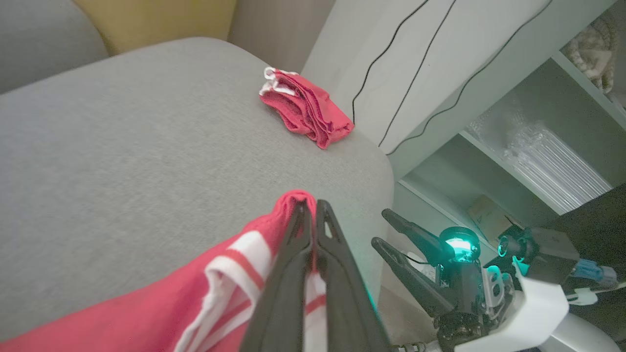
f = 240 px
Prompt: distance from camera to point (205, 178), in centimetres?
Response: 27.3 cm.

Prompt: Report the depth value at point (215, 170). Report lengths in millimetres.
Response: 285 mm.

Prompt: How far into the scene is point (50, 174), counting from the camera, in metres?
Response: 0.200 m.

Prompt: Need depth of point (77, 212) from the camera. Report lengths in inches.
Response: 7.6 in.

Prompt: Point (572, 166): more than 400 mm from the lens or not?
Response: Yep.

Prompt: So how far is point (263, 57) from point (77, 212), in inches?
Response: 25.6 in.

